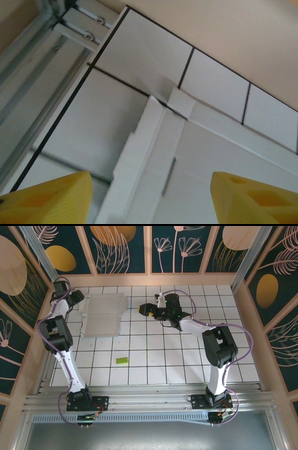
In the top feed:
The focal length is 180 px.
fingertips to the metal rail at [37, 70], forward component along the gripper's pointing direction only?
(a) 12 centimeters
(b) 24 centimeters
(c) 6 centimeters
a
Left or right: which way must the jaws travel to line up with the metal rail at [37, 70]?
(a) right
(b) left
b
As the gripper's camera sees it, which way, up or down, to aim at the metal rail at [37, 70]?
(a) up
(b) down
a
